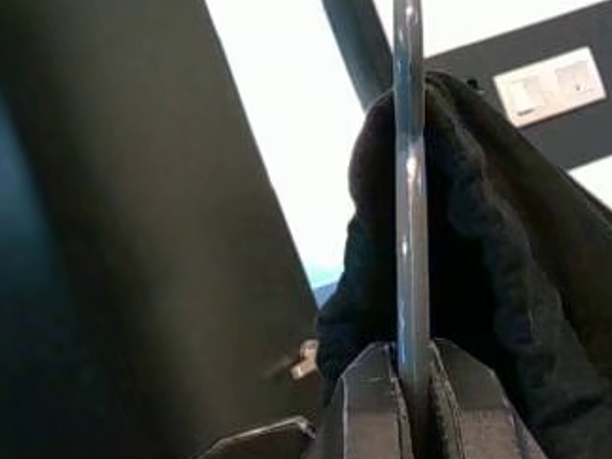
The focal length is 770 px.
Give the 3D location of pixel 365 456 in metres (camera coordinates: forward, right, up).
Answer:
(0.075, 0.006, -0.022)

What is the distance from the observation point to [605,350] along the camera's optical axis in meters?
0.116

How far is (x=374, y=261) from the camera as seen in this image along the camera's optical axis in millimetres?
108

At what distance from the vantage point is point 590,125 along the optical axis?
107.0 cm

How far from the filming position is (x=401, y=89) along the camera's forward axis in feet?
0.315

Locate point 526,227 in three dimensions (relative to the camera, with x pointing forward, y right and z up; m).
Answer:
(0.121, 0.035, 0.000)

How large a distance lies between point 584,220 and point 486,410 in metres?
0.052

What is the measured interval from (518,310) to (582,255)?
1.9cm

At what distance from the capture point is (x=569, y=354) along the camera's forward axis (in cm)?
11.0

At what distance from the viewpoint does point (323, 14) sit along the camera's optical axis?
3.719ft

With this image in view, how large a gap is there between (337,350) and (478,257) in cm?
2.5

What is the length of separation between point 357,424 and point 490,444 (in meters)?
0.014

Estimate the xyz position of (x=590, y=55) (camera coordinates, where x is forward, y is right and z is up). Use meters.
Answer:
(1.091, 0.408, 0.250)

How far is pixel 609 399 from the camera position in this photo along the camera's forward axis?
0.362ft

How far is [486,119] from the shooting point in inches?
4.99

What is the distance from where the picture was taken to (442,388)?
86 millimetres
